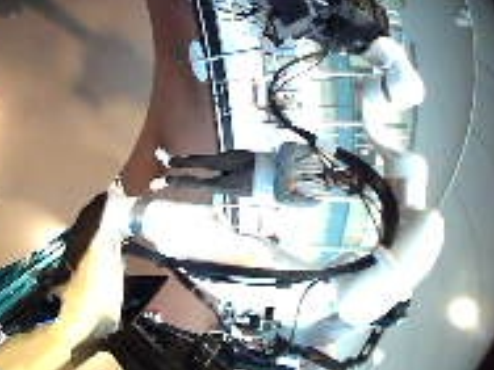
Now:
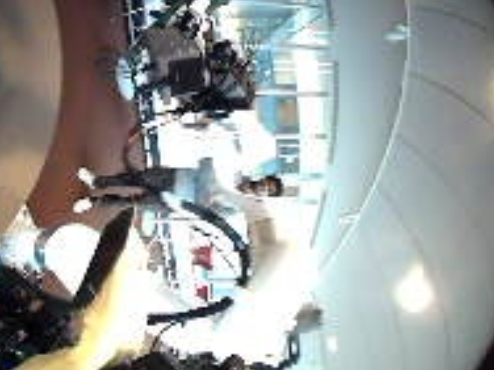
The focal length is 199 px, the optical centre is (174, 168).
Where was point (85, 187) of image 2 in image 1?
[161, 166]
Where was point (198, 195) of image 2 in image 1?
[277, 181]
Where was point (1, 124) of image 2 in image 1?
[101, 89]
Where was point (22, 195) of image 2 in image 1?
[120, 158]
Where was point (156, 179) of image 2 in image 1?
[234, 161]
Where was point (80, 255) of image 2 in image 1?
[189, 221]
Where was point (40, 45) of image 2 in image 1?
[132, 16]
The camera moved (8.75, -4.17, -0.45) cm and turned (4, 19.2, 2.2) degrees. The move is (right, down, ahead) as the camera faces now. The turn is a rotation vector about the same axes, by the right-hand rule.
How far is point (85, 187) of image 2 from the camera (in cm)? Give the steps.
In image 1: (161, 166)
Lens distortion: small
Without the rotation = (161, 166) rotated by (-4, -19.2, -2.2) degrees = (90, 182)
Shift in x = 90 - 85 = 5 px, too small to triangulate
Depth by eye: about 179.6 cm
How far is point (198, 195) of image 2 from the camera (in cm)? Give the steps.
In image 1: (277, 181)
Lens distortion: too large to triangulate
Depth by eye: about 140.2 cm
